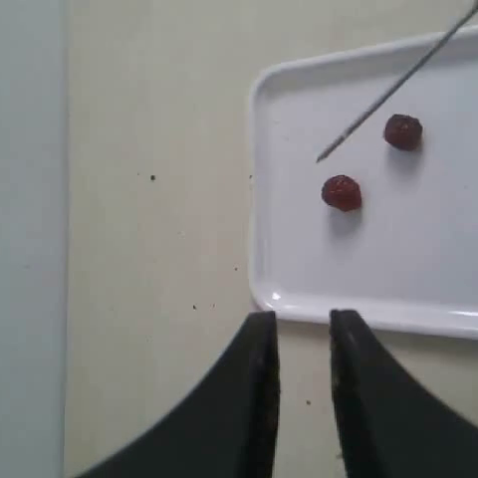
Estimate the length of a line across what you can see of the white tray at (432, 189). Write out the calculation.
Actual size ≈ 19.7 cm
Edges: (432, 35), (432, 333)
Size in pixels = 333 - 35 = 298 px
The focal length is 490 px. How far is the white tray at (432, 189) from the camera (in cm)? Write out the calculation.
Depth = focal length · actual size / size in pixels = 490 · 19.7 / 298 = 32.4 cm
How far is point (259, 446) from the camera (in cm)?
8.3
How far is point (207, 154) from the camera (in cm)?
41.4
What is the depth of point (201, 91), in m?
0.42
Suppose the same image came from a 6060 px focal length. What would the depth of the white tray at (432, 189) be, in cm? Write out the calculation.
Depth = focal length · actual size / size in pixels = 6060 · 19.7 / 298 = 400.6 cm
